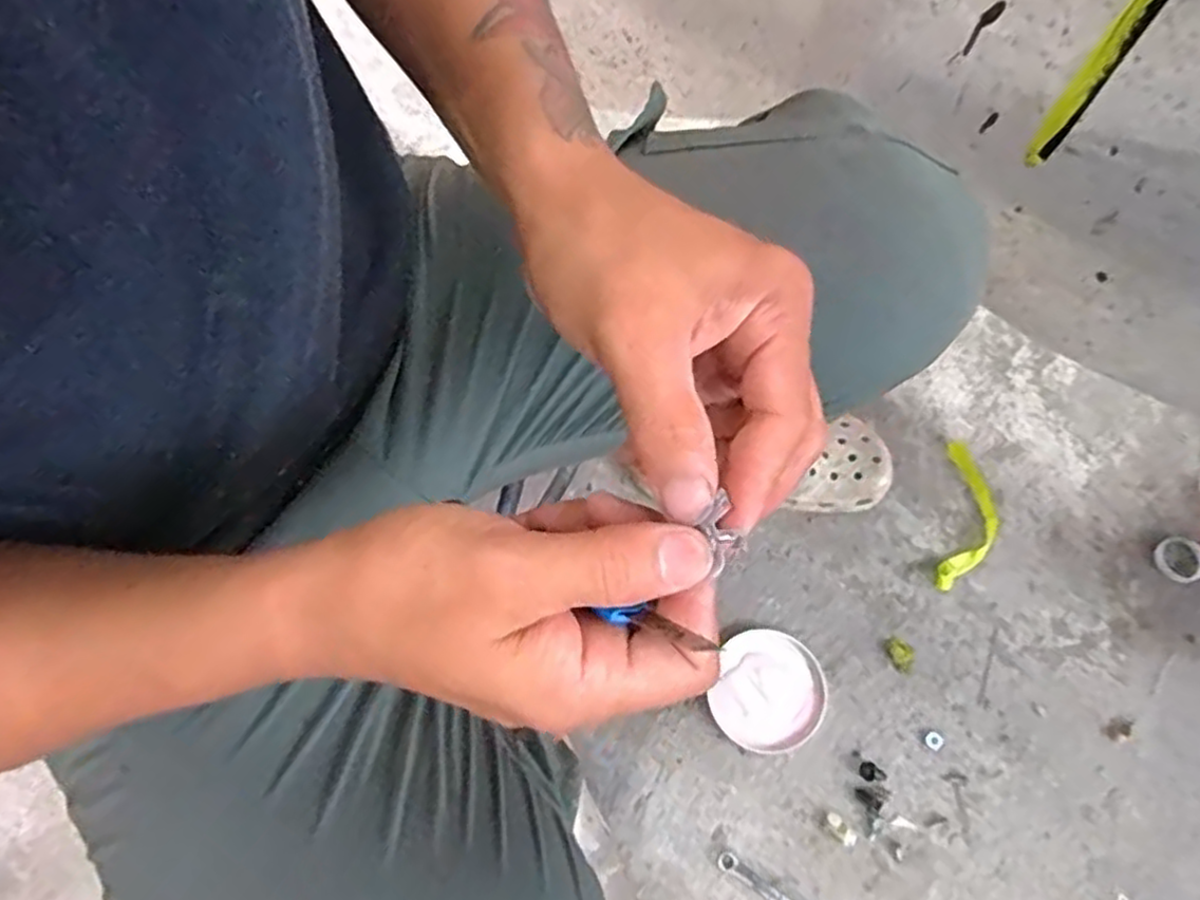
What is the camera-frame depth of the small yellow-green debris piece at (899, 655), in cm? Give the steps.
Edges: (899, 637), (899, 671)
Physical size across the line of sight ≈ 3.2 cm
Apparent size = 671 - 637 = 34 px
Focal length ≈ 740 px
Depth = focal length · physical size / apparent size = 740 · 3.2 / 34 = 69.6 cm
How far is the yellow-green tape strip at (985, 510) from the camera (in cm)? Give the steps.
Edges: (962, 441), (947, 591)
Physical size across the line of sight ≈ 15.0 cm
Apparent size = √((962 - 947)² + (591 - 441)²) = 151 px
Depth = focal length · physical size / apparent size = 740 · 15.0 / 151 = 73.5 cm
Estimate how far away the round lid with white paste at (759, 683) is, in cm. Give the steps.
Edges: (766, 628), (766, 755)
Physical size across the line of sight ≈ 11.8 cm
Apparent size = 755 - 628 = 127 px
Depth = focal length · physical size / apparent size = 740 · 11.8 / 127 = 68.8 cm
